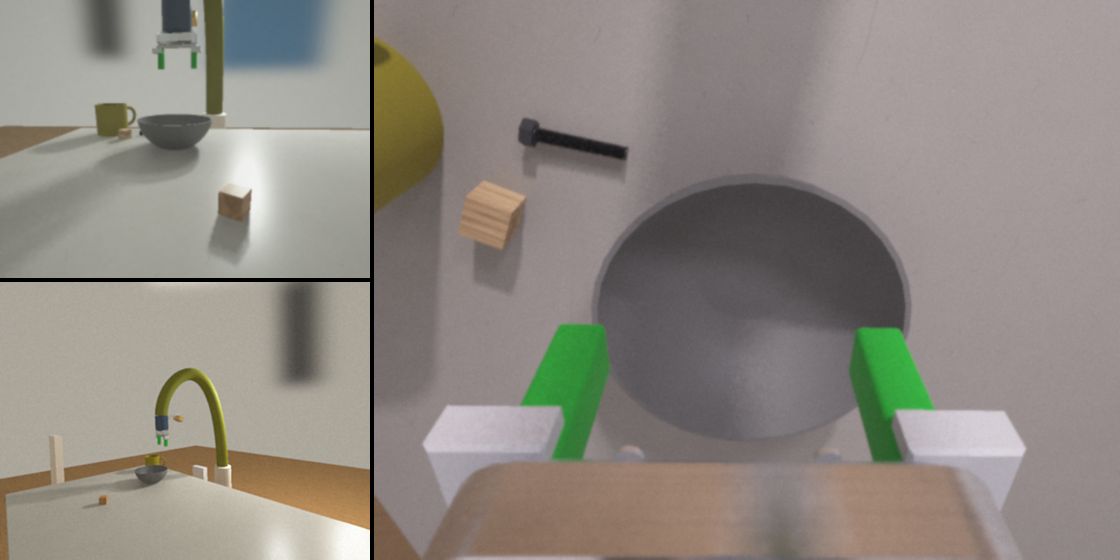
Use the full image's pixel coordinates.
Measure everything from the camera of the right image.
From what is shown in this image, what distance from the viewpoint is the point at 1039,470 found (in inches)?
16.34

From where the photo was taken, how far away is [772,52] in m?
0.261

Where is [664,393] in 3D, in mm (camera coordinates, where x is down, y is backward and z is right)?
(65, -308, -47)

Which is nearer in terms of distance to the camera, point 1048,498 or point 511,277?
point 511,277

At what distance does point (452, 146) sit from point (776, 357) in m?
0.214

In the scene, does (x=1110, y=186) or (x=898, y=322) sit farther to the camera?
(x=1110, y=186)

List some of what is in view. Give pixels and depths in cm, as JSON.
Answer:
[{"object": "cube", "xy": [491, 215], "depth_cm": 27.6}, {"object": "bowl", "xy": [746, 306], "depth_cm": 32.9}, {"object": "bolt", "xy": [568, 141], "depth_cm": 27.2}]

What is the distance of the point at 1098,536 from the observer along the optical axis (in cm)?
45.8

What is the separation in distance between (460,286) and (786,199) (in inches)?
7.91

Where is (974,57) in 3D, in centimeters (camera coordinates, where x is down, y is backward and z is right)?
(-10.8, -26.4, 11.1)

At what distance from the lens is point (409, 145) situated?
0.247 m

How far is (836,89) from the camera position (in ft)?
0.885

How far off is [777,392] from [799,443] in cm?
8.9

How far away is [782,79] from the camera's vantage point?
26.7cm

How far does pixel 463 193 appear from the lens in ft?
0.964

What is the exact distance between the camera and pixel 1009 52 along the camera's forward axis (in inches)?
10.35

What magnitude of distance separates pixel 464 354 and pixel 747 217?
0.677 ft

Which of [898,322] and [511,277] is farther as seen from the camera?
[511,277]
